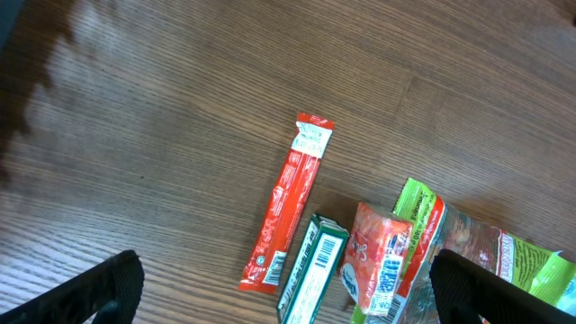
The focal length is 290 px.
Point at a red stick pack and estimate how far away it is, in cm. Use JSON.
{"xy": [291, 192], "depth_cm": 23.8}
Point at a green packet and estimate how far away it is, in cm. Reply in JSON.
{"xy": [322, 246], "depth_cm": 22.3}
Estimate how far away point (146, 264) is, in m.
0.23
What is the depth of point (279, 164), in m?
0.24
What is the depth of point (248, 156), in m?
0.24
